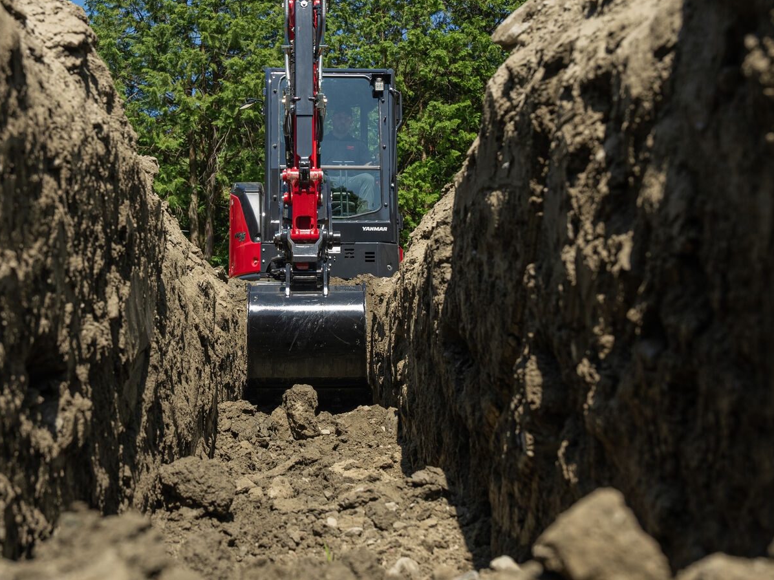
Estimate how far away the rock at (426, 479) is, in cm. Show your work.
Edge pixels: (409, 479), (447, 482)
Actual span ≈ 25.8 cm
Span in the image = √((447 − 409)² + (482 − 479)²) = 38 px
Focal length ≈ 820 px
Depth = focal length × actual span / span in the image = 820 × 25.8 / 38 = 556.7 cm
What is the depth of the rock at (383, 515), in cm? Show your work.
Edge pixels: (365, 514), (398, 514)
Actual span ≈ 20.8 cm
Span in the image = 398 − 365 = 33 px
Depth = focal length × actual span / span in the image = 820 × 20.8 / 33 = 516.8 cm
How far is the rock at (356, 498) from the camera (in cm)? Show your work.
Edge pixels: (338, 504), (376, 489)
Actual span ≈ 27.8 cm
Span in the image = √((376 − 338)² + (504 − 489)²) = 41 px
Depth = focal length × actual span / span in the image = 820 × 27.8 / 41 = 556.0 cm
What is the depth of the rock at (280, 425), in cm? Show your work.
Edge pixels: (278, 406), (287, 440)
Actual span ≈ 37.0 cm
Span in the image = √((287 − 278)² + (440 − 406)²) = 35 px
Depth = focal length × actual span / span in the image = 820 × 37.0 / 35 = 866.9 cm
